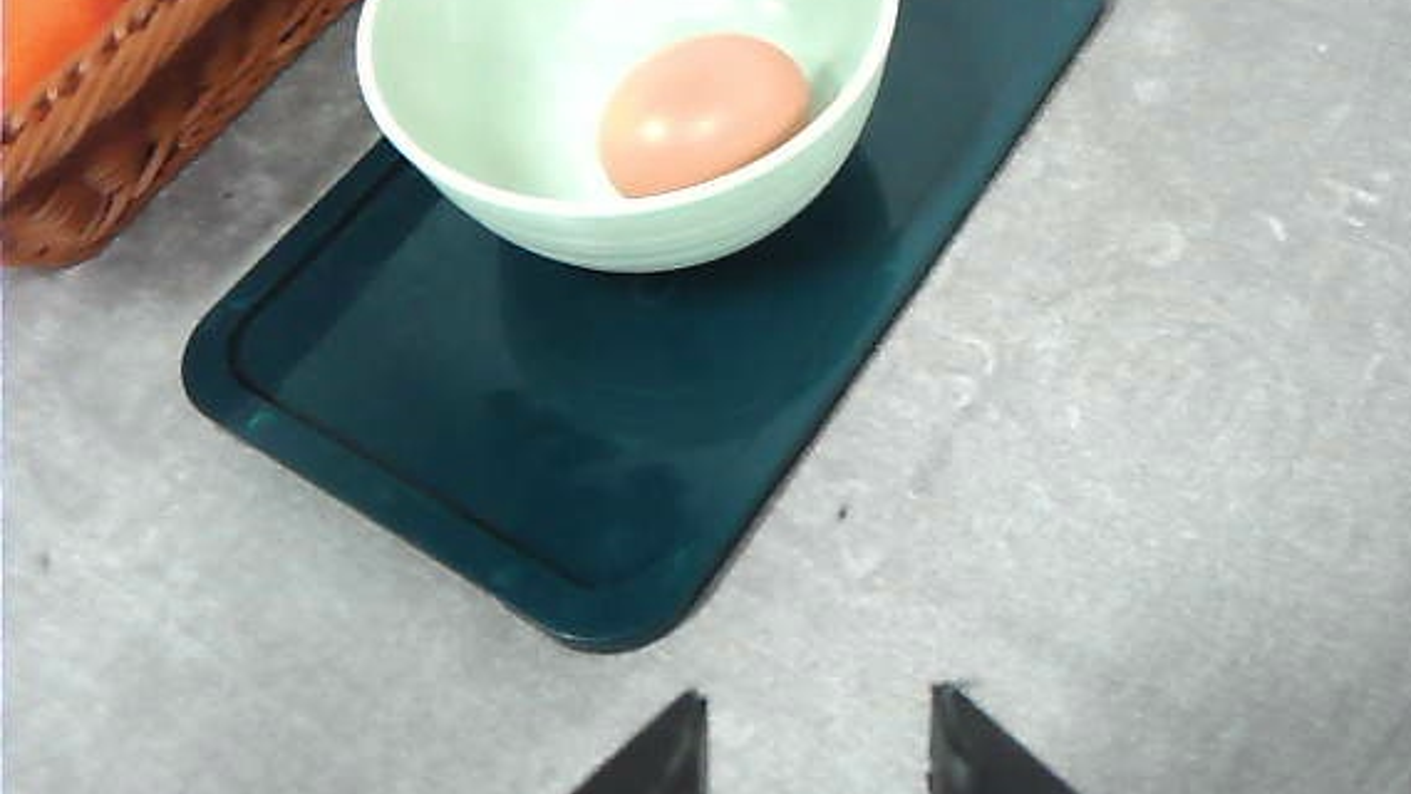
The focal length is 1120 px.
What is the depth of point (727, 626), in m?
0.268
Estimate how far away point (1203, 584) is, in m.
0.265
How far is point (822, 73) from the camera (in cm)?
30.5
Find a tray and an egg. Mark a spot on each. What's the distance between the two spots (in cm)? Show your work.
Tray: at (576, 435), depth: about 29.0 cm
Egg: at (707, 105), depth: about 28.1 cm
Difference in the image plane: about 8.9 cm
Depth difference = 29.0 - 28.1 = 0.9 cm
Total distance = sqrt(difference in the image plane^2 + depth difference^2) = sqrt(8.9^2 + 0.9^2) = 8.9 cm
